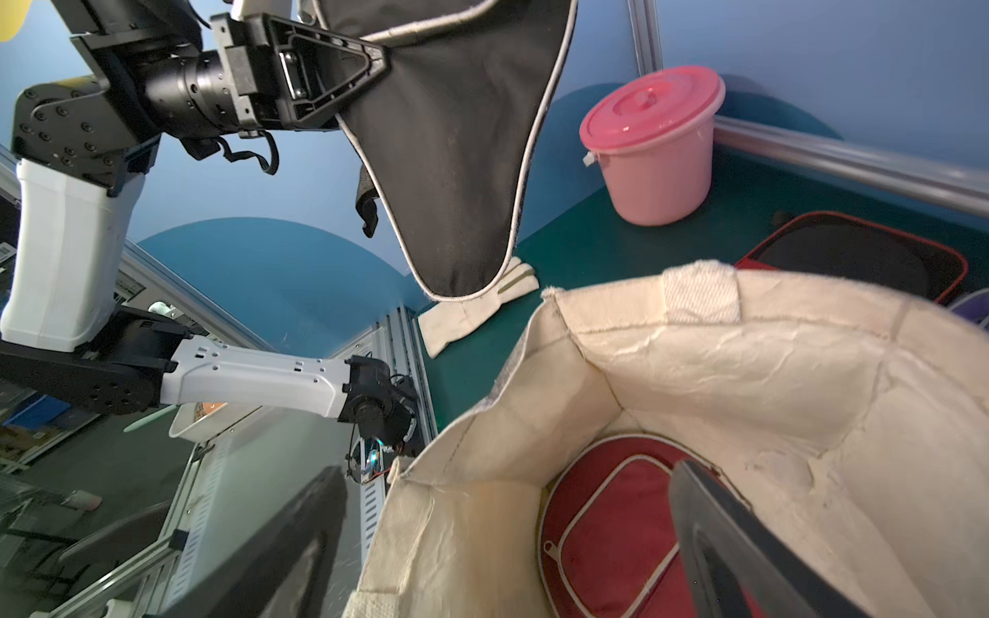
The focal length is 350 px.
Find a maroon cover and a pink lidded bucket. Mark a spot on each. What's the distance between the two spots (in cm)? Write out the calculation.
Maroon cover: pixel (604, 524), depth ≈ 36.2 cm
Pink lidded bucket: pixel (652, 149), depth ≈ 52.1 cm
Offset across the image ≈ 44.5 cm
Depth offset = 52.1 - 36.2 = 15.9 cm
Total distance = √(offset across the image² + depth offset²) = √(44.5² + 15.9²) = 47.3 cm
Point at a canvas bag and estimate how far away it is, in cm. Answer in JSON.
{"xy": [696, 364], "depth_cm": 23.1}
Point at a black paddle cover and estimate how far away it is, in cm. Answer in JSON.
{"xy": [460, 160], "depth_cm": 24.9}
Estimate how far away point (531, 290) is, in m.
0.682
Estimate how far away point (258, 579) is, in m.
0.072
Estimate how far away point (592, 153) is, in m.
0.588
